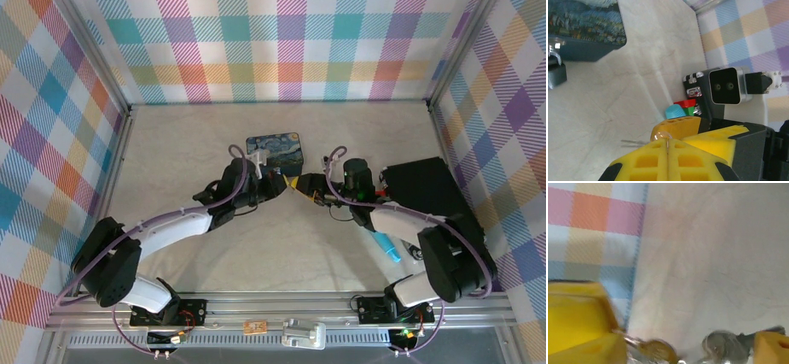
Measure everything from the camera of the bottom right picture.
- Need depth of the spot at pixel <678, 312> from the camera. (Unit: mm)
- 448 millimetres
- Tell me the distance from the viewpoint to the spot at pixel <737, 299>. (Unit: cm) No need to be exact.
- 31 centimetres
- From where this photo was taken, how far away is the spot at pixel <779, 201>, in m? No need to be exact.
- 0.25 metres
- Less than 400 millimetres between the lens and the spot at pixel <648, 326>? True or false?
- False
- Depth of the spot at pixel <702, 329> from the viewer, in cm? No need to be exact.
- 37 centimetres
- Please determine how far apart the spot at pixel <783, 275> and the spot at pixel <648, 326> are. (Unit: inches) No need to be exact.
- 15 inches
